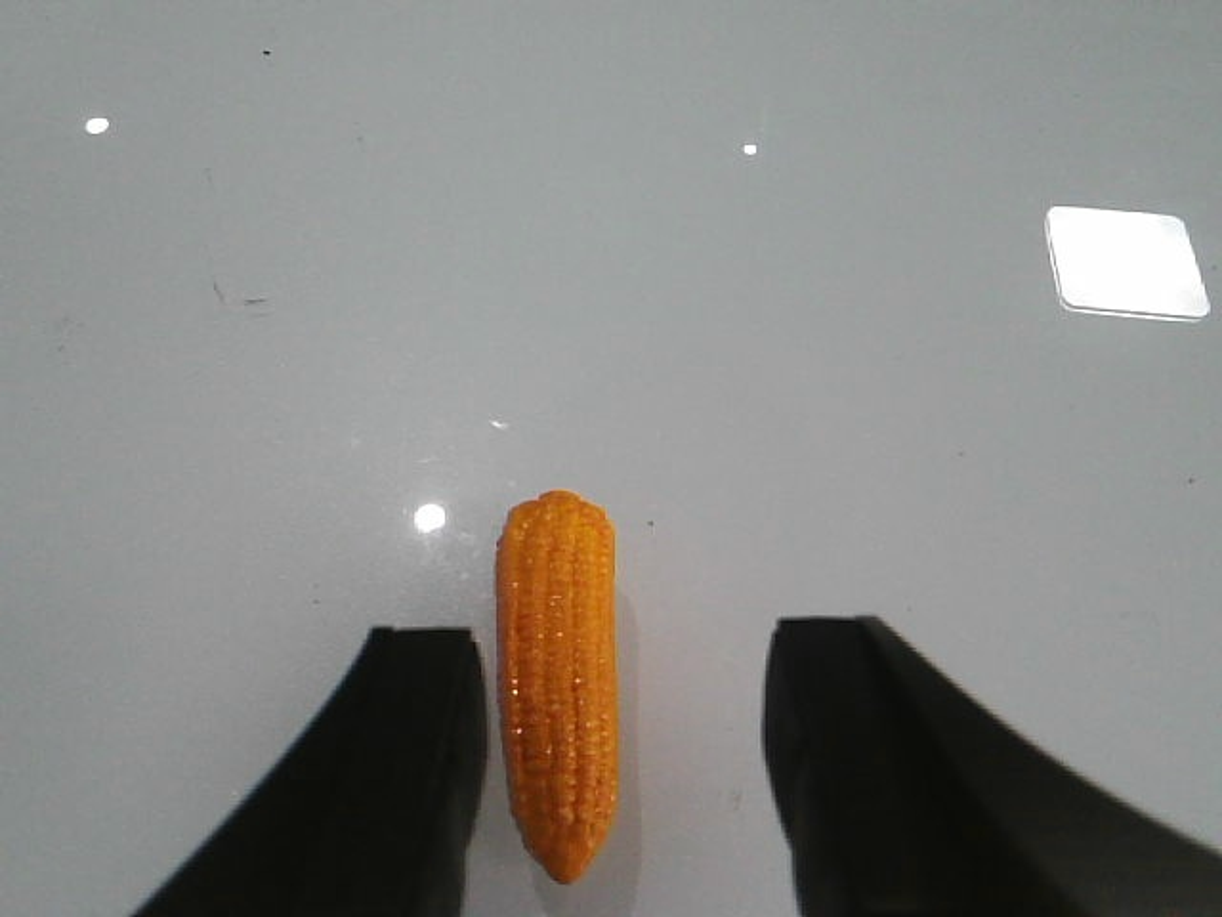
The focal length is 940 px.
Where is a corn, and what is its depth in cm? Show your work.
Position in the image: (558, 543)
Edge pixels: (554, 491), (562, 881)
Size in pixels = √((562 − 554)² + (881 − 491)²) = 390 px
Real size ≈ 13.6 cm
Depth = focal length × real size ÷ size in pixels = 940 × 13.6 ÷ 390 = 32.8 cm
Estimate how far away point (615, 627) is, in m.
0.38
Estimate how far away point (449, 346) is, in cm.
46.1
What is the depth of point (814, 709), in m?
0.09
